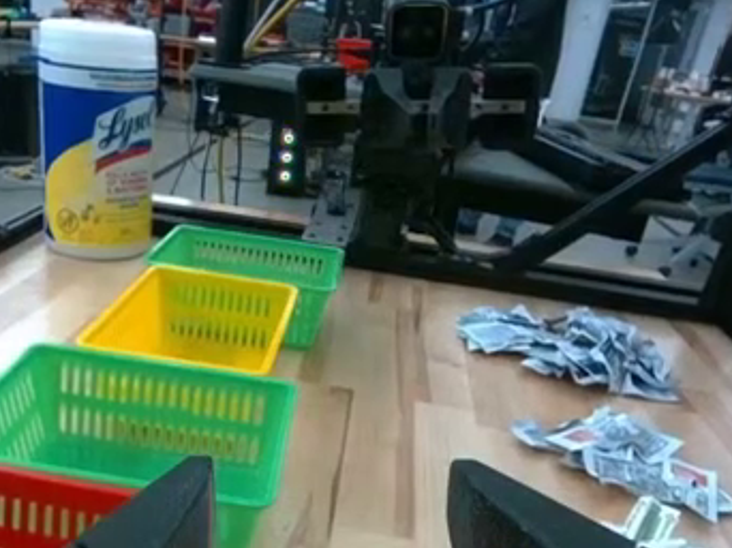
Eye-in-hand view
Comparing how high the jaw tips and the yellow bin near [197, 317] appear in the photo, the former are lower.
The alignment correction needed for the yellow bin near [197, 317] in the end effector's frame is 0.064 m to the left and 0.079 m down.
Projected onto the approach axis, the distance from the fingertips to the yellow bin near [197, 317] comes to 0.369 m.
